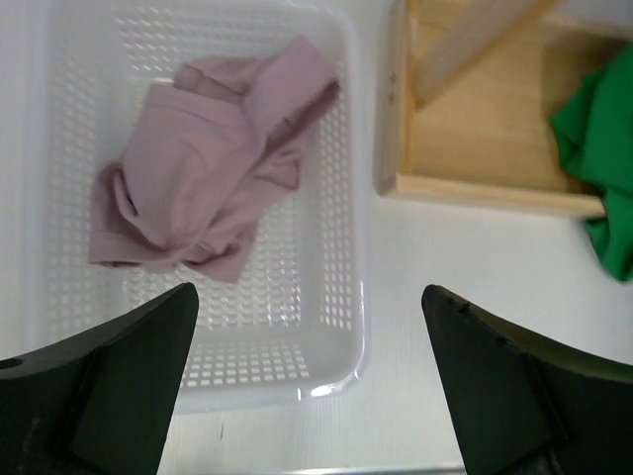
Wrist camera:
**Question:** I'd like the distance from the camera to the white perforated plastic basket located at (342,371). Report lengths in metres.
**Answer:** Close to 0.324 metres.

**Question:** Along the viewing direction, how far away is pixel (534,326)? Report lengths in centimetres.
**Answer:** Looks like 47.7 centimetres.

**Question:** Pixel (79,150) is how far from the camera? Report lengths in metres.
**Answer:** 0.333 metres, roughly.

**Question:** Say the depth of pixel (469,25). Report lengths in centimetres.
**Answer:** That's 31.4 centimetres.

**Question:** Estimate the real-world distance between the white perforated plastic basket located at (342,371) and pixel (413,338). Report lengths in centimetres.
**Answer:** It's about 15.1 centimetres.

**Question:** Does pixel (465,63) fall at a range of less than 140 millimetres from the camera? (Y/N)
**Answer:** N

